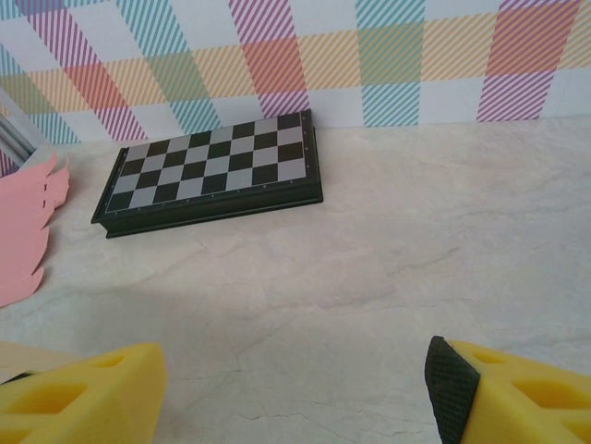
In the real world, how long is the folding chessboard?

35.6 centimetres.

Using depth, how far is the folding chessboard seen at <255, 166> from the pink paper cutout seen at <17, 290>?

41.2 centimetres.

